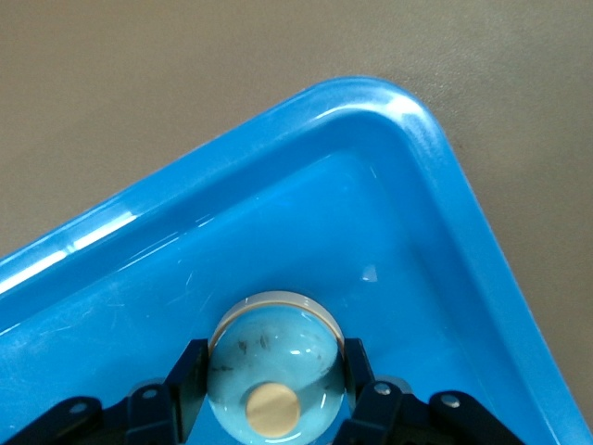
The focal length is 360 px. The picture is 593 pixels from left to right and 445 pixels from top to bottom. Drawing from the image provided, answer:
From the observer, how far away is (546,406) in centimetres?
14.2

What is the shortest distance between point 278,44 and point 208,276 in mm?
110

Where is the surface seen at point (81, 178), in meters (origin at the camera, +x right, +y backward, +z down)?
(-0.101, -0.165, -0.021)

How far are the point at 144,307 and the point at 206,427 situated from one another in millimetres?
67

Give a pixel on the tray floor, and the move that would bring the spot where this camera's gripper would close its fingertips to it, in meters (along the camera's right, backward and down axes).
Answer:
(407, 233), offset (0.060, 0.001, -0.056)

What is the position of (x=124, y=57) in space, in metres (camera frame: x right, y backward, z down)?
(-0.078, -0.160, -0.075)

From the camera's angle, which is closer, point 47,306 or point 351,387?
point 351,387

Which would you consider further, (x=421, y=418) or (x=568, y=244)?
(x=568, y=244)

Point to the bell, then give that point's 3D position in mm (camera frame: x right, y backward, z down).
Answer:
(274, 358), at (-9, -136, 51)

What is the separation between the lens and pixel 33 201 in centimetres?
16.6

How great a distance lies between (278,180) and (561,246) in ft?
0.450

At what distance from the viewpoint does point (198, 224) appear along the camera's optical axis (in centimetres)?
16.2

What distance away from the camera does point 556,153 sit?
164 mm

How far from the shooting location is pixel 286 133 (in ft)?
0.426

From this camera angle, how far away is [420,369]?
17.1cm

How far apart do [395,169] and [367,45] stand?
2.30 inches

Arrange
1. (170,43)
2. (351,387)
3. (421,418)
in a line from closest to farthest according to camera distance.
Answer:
(421,418) → (351,387) → (170,43)

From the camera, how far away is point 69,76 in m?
0.161

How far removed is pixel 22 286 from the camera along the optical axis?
138 mm
